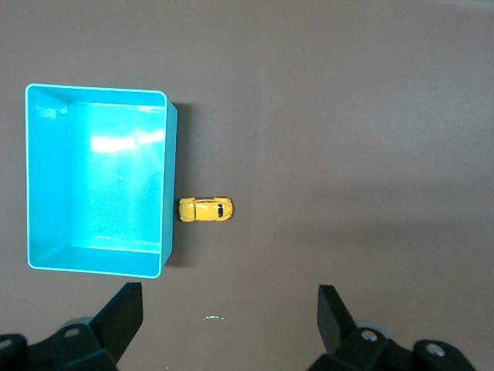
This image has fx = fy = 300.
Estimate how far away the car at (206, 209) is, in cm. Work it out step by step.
Real size ≈ 10.4 cm
Edge pixels: (179, 209), (232, 209)
Size in pixels = 232 − 179 = 53 px
Depth = focal length × real size ÷ size in pixels = 300 × 10.4 ÷ 53 = 58.9 cm
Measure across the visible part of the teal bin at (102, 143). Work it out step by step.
Real size ≈ 32.1 cm
Edge pixels: (95, 272), (102, 88)
Size in pixels = √((102 − 95)² + (272 − 88)²) = 184 px
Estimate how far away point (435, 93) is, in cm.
57.4
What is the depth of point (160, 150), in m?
0.600
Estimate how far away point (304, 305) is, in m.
0.626
